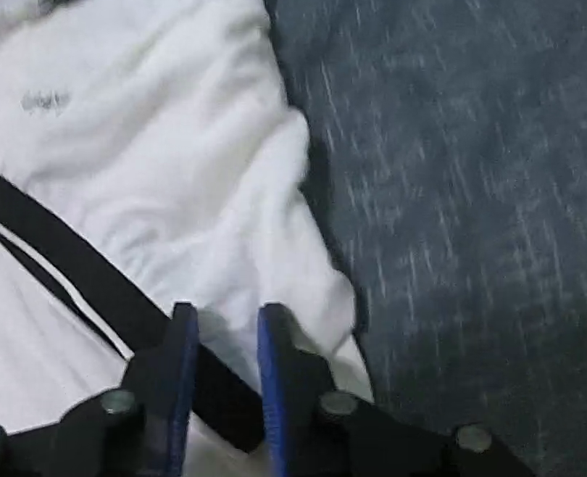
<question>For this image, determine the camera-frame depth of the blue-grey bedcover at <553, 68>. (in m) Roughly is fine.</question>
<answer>Looks like 0.18 meters.</answer>
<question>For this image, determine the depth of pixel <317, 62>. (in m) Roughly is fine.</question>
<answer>Looks like 0.19 meters.</answer>
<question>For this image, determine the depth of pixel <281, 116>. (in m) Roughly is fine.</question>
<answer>Looks like 0.17 meters.</answer>
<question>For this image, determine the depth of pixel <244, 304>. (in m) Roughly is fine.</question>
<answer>Looks like 0.14 meters.</answer>
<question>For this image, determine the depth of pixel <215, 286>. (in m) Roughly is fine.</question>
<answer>Looks like 0.14 meters.</answer>
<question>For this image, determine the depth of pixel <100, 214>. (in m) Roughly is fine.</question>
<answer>Looks like 0.16 meters.</answer>
